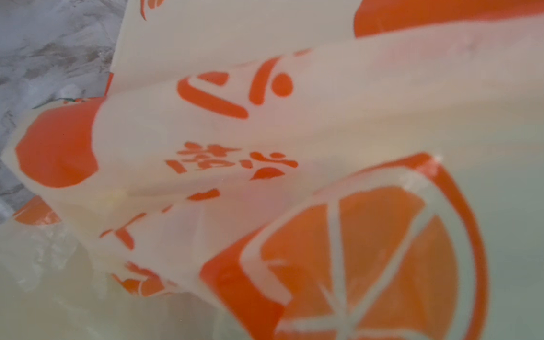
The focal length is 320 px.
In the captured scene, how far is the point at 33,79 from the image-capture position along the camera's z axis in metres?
0.217

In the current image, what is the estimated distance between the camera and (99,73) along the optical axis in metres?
0.229

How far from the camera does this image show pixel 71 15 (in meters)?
0.232

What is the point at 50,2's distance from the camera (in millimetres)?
229

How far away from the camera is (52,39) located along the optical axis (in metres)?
0.225

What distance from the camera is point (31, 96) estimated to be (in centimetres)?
21.4

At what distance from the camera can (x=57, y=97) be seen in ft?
0.718

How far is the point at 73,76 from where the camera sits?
0.733ft
